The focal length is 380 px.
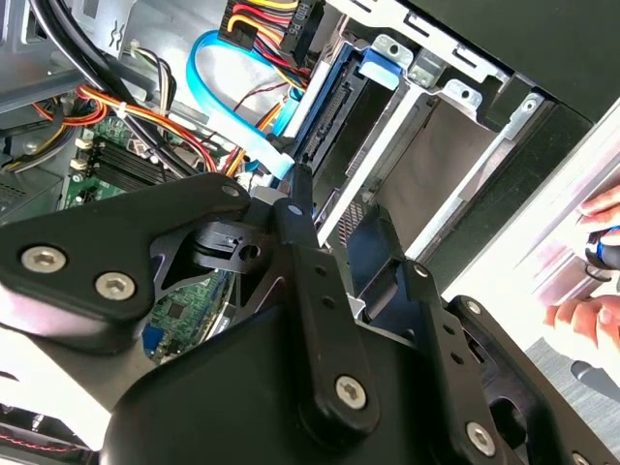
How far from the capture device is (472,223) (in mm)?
171

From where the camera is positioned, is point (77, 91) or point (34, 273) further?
point (77, 91)

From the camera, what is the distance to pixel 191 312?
0.412m

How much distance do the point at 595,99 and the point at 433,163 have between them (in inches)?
4.71

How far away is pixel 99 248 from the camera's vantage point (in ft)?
0.232

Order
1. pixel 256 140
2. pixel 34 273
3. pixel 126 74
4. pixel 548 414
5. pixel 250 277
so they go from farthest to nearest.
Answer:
pixel 126 74, pixel 256 140, pixel 250 277, pixel 548 414, pixel 34 273

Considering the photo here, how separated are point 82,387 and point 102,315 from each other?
11 mm

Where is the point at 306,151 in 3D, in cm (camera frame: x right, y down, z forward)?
(-0.1, -3.7, 18.0)

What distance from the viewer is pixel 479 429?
2.76 inches

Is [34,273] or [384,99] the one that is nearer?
[34,273]

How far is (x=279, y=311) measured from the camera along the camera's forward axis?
0.084m

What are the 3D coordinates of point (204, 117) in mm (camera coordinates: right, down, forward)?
(-89, -96, 326)

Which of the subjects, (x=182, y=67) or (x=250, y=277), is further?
(x=182, y=67)

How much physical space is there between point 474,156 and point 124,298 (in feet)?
0.637

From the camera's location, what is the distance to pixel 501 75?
146 mm

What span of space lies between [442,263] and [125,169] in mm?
276

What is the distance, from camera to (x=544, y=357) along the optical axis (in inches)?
63.12

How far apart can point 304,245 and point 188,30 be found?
263 mm

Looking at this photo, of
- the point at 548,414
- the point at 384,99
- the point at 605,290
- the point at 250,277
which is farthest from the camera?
the point at 605,290

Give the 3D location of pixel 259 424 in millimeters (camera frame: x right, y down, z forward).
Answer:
(-8, 31, 60)

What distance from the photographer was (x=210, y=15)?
0.932 ft

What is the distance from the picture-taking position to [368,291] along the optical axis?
131 mm

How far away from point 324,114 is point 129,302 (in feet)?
0.433
